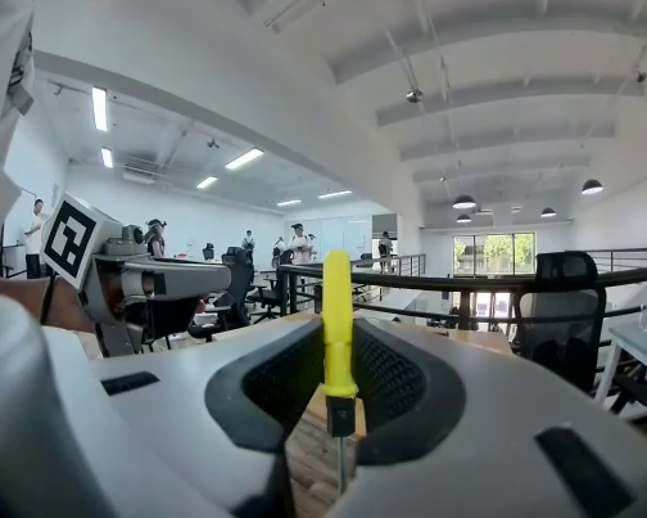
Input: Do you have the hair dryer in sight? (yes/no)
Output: no
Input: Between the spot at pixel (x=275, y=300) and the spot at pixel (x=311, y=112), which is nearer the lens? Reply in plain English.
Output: Comparing the spot at pixel (x=311, y=112) with the spot at pixel (x=275, y=300), the nearer to the camera is the spot at pixel (x=311, y=112).
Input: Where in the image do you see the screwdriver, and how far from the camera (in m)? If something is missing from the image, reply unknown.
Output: (x=338, y=328), 0.1 m
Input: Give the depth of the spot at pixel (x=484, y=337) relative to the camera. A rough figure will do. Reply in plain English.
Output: The spot at pixel (x=484, y=337) sits 0.8 m from the camera.
